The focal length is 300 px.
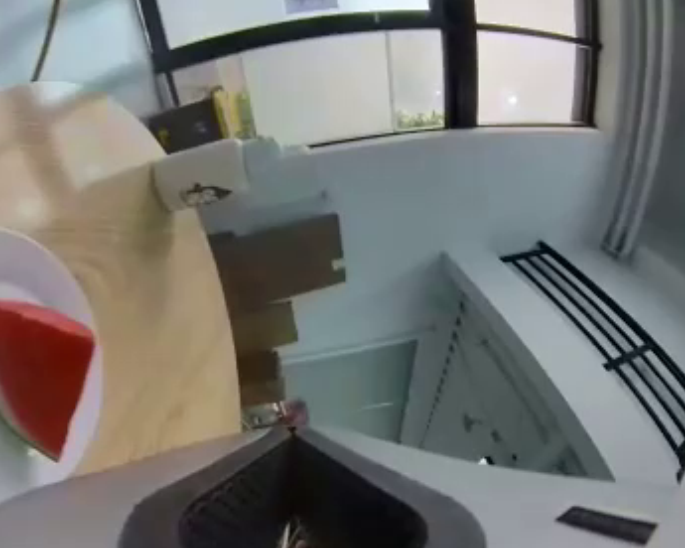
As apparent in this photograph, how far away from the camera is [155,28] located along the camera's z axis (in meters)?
1.66

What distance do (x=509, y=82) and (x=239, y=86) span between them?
2.44m

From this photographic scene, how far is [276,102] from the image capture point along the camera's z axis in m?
2.22

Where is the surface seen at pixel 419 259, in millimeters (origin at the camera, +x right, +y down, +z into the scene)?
(738, -142, 2869)

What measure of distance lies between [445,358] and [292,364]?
6.173 ft

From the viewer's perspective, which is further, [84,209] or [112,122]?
[112,122]

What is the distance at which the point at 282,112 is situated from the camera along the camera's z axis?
2274 millimetres

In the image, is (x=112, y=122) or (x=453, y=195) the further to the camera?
(x=453, y=195)

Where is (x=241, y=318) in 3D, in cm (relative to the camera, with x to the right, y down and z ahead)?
(-99.5, 44.5, 283.1)

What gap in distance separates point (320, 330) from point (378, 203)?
143.9cm

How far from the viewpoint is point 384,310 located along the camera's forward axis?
3128 mm

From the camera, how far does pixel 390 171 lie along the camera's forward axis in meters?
2.40

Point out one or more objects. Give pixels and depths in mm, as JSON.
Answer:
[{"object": "wedge", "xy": [36, 368], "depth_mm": 87}]

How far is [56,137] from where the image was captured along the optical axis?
0.16m

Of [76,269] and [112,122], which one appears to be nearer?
[76,269]

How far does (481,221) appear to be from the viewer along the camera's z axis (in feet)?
9.13

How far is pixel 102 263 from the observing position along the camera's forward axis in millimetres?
208

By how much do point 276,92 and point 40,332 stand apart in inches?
102.50
